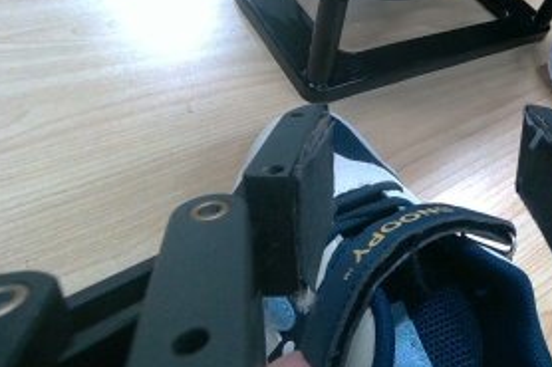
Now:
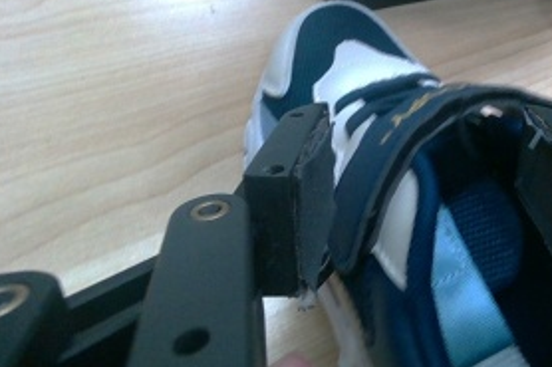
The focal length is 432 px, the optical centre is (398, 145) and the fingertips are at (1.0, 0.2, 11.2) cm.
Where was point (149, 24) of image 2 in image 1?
[129, 129]
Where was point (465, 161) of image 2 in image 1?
[430, 275]
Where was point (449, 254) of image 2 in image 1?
out of view
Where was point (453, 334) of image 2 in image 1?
out of view
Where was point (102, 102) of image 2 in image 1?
[80, 217]
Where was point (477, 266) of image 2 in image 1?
out of view
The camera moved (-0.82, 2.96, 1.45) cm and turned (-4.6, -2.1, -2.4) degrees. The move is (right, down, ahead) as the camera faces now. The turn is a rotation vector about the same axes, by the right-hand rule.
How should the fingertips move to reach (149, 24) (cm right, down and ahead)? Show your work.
Same point in image 1: (129, 129)
Lens distortion: small
Corrected for the turn = (129, 129) rotated by (4.6, 2.1, 2.4) degrees = (150, 84)
Disparity in y = 84 - 24 = 60 px
Pixels from centre = 84 - 145 = -61 px
Depth = (focal length * move down - pixels from centre * move ahead) / disparity = (432 * 2.96 - (-61) * 1.45) / 60 = (1278.72 - (-88.45)) / 60 = 1367.17 / 60 = 22.8 cm
Right of the camera: about -13.3 cm
Down from the camera: about -6.4 cm
From the fingertips = (right, down, depth) - fingertips = (-13.3, -6.4, 22.8) - (1.0, 0.2, 11.2) = (-14.3, -6.6, 11.6) cm
Between the fingers? no
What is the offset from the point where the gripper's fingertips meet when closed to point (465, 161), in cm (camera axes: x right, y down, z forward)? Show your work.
Same point in image 1: (430, 275)
Lens distortion: small
Corrected for the turn = (430, 275) rotated by (4.6, 2.1, 2.4) degrees = (440, 240)
Disparity in y = 240 - 161 = 79 px
Pixels from centre = 240 - 145 = 95 px
Depth = (focal length * move down - pixels from centre * move ahead) / disparity = (432 * 2.96 - 95 * 1.45) / 79 = (1278.72 - 137.75) / 79 = 1140.97 / 79 = 14.4 cm
Right of the camera = (x - centre x) * depth / focal length = (465 - 398) * 14.4 / 432 = 2.2 cm
Down from the camera = (y - centre y) * depth / focal length = (161 - 145) * 14.4 / 432 = 0.5 cm
From the fingertips = (right, down, depth) - fingertips = (2.2, 0.5, 14.4) - (1.0, 0.2, 11.2) = (1.2, 0.3, 3.2) cm
Between the fingers? no
